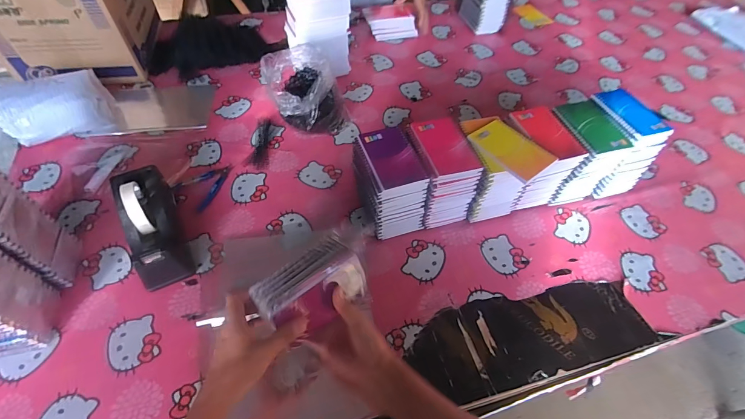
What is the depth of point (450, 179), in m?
0.625
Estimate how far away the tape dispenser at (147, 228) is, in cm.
61.2
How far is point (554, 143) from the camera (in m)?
0.650
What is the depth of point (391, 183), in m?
0.604
